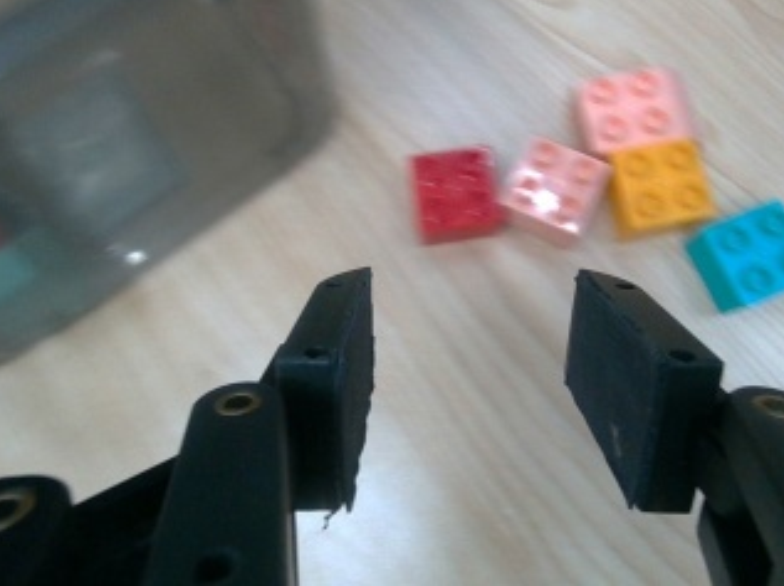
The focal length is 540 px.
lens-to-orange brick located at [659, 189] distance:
7.9 in
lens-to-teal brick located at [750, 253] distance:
7.6 in
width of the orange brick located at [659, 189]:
1.3 in
